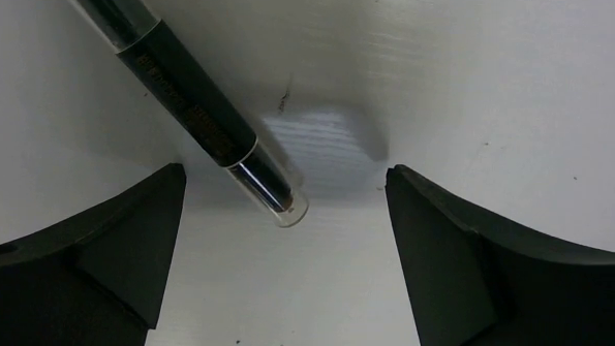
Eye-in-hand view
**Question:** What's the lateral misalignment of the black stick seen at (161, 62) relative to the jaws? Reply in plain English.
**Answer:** I'd say 3.5 cm to the left.

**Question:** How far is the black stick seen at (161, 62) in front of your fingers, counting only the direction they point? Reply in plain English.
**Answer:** Around 0.7 cm forward.

